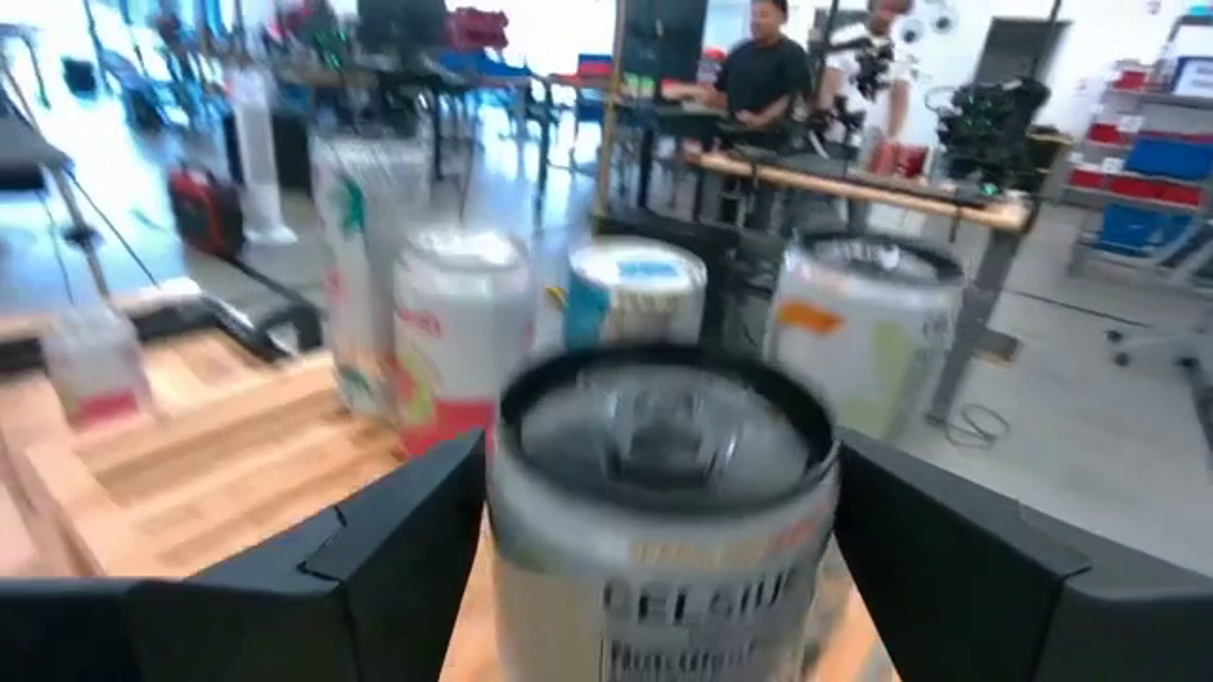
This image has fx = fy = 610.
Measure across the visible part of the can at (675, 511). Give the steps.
True span ≈ 4.7 cm
Edge pixels: (489, 511), (834, 511)
Span in the image = 834 − 489 = 345 px
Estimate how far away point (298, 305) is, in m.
0.774
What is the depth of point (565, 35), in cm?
472.8
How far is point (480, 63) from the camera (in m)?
4.892
